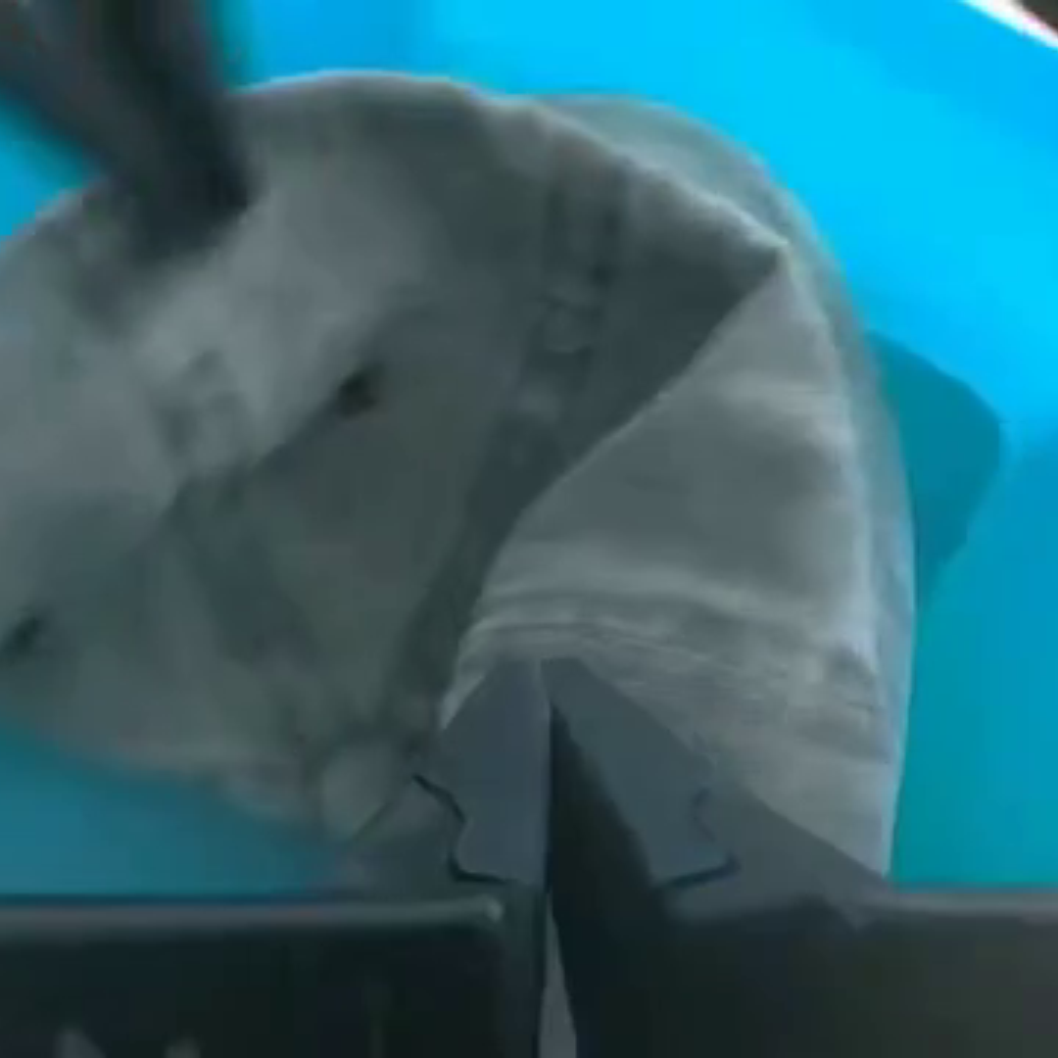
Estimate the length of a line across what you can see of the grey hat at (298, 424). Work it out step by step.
True span ≈ 11.6 cm
Edge pixels: (277, 818), (317, 78)
Span in the image = √((317 - 277)² + (818 - 78)²) = 741 px
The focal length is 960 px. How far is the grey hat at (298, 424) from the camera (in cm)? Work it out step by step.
Depth = focal length × true span / span in the image = 960 × 11.6 / 741 = 15.0 cm
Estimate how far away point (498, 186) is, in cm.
14.8
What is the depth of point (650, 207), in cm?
14.4
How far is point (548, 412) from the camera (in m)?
0.16
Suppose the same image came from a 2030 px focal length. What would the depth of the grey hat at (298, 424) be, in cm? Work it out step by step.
Depth = focal length × true span / span in the image = 2030 × 11.6 / 741 = 31.8 cm
